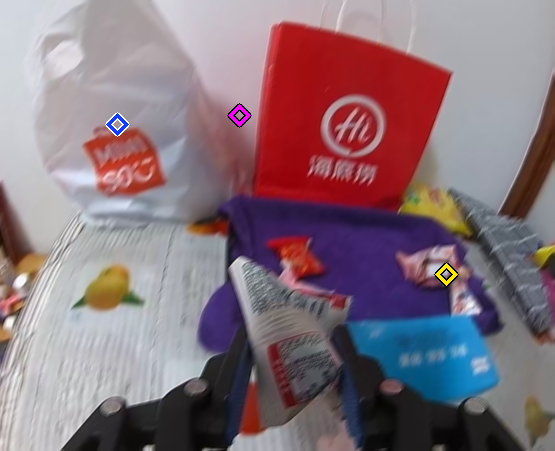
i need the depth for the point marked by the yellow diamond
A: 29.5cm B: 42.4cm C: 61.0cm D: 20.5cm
A
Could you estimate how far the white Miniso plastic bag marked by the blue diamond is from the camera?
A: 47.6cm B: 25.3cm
B
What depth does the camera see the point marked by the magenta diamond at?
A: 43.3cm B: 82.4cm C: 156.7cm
A
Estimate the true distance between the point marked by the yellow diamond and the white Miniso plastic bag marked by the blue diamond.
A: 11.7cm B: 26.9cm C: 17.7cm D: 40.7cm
D
